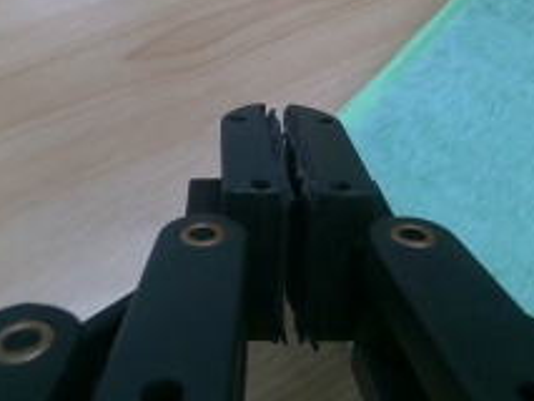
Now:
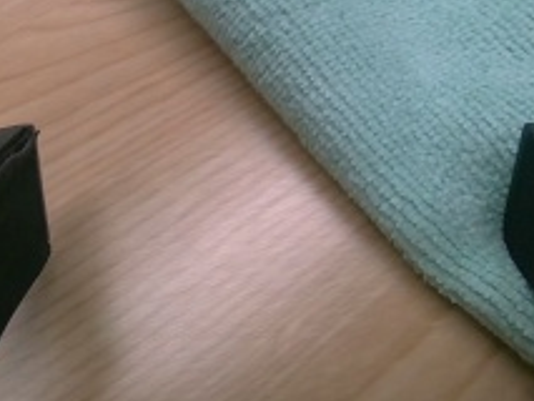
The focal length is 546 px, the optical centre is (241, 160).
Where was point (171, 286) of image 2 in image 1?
hidden
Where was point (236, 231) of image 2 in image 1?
hidden
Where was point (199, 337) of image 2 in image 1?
hidden
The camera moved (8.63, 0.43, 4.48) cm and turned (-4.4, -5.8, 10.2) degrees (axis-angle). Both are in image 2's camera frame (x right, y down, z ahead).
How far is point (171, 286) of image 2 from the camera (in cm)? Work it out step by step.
Same point in image 1: hidden, so can't triangulate
Estimated depth: about 10.1 cm
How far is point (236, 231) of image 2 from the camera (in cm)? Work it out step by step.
Same point in image 1: hidden, so can't triangulate
Estimated depth: about 10.5 cm
